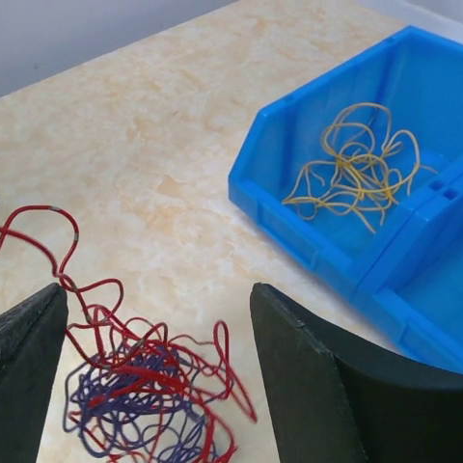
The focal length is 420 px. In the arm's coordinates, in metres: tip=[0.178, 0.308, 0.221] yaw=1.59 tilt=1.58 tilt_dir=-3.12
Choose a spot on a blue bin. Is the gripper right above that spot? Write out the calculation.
Blue bin: pixel (462, 96)
Where the gripper would land: (195, 446)
Gap right in the image: about 0.272 m
Gap up in the image: about 0.276 m
Image right, in the arm's axes = (cos(yaw), sin(yaw)) = (cos(1.59), sin(1.59)) = (-0.019, 1.000)
Image up, in the arm's axes = (-sin(yaw), cos(yaw)) = (-1.000, -0.019)
Move = gap right * image right + gap up * image up = 0.272 * (-0.019, 1.000) + 0.276 * (-1.000, -0.019) = (-0.281, 0.267) m
New position = tip + move = (0.178, 0.308) + (-0.281, 0.267) = (-0.103, 0.575) m
Distance to move = sqrt((-0.281)^2 + 0.267^2) = 0.388 m
Lined up (within 0.02 m)? 0.388 >= 0.02, so no
